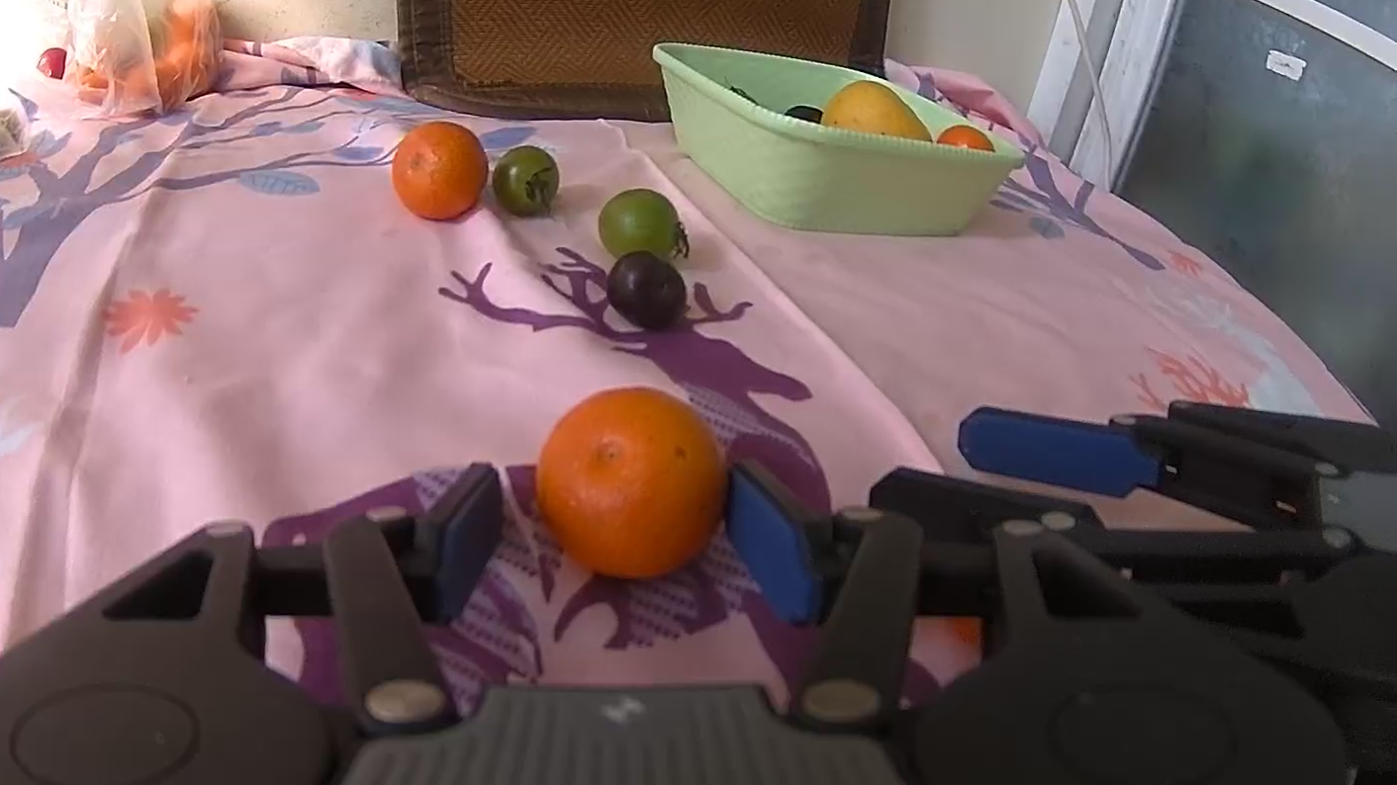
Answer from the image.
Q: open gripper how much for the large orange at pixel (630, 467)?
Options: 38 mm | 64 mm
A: 38 mm
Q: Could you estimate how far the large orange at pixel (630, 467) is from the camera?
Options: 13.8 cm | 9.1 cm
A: 13.8 cm
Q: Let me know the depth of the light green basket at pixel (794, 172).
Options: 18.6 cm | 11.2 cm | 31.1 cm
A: 31.1 cm
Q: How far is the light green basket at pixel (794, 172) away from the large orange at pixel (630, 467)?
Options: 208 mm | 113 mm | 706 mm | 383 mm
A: 208 mm
